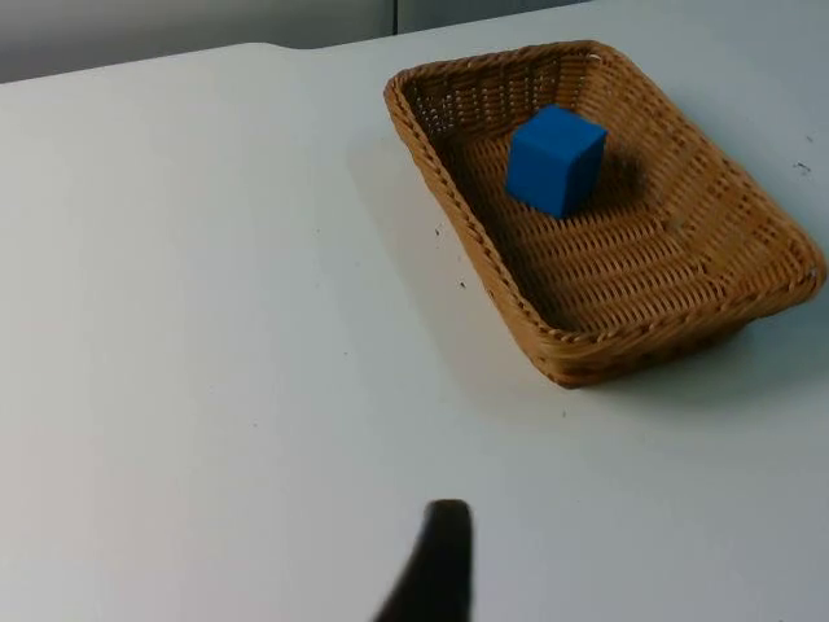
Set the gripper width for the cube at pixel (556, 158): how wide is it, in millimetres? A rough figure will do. 73 mm.
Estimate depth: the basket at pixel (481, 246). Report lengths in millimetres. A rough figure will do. 480 mm.
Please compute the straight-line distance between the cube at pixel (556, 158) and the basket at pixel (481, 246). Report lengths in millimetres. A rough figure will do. 107 mm.
